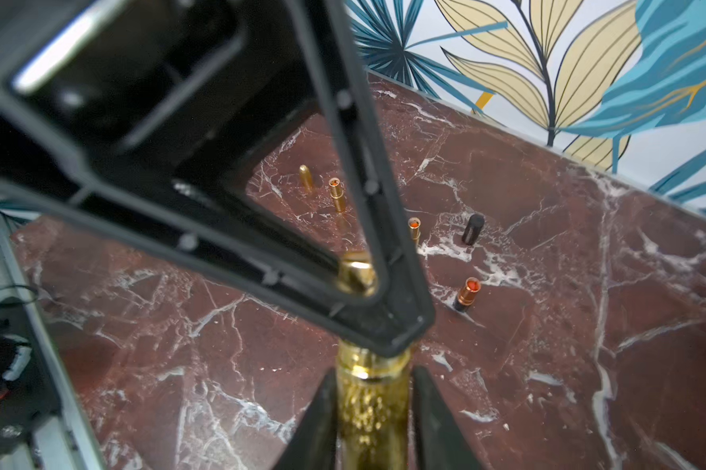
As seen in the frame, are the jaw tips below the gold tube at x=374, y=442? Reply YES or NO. NO.
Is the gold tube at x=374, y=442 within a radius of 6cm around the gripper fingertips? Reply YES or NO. YES.
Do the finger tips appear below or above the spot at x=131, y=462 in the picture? Above.
